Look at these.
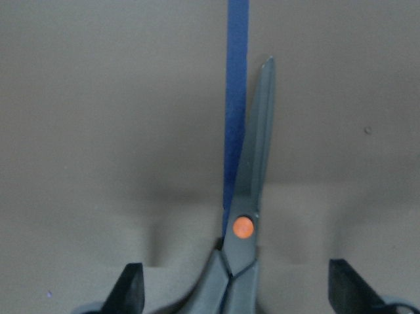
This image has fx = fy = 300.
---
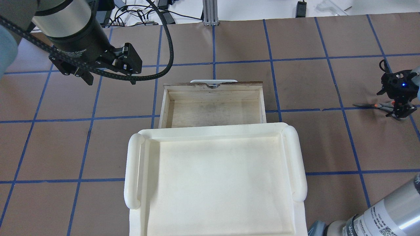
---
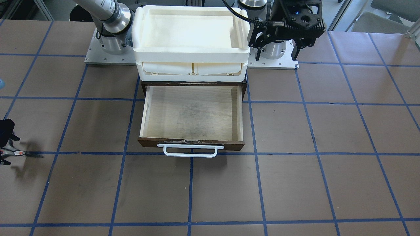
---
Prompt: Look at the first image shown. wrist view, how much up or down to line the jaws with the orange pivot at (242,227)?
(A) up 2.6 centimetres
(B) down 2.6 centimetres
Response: A

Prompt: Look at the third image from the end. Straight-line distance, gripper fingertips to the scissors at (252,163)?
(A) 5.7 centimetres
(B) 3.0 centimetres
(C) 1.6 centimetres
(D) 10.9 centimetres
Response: A

